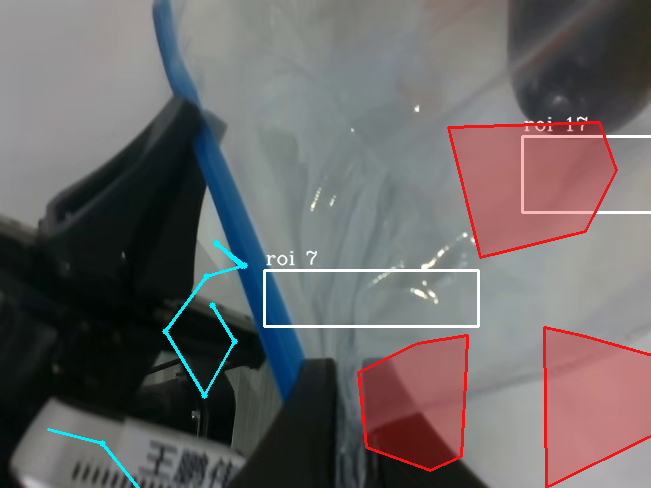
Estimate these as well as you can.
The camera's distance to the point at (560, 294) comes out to 26 cm.
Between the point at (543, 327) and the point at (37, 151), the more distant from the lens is the point at (37, 151).
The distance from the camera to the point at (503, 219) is 28 cm.
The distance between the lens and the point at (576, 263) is 26 cm.
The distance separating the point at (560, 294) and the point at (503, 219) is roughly 4 cm.
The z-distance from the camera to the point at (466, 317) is 27 cm.
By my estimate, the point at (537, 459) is 28 cm from the camera.
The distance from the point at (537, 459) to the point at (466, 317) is 7 cm.
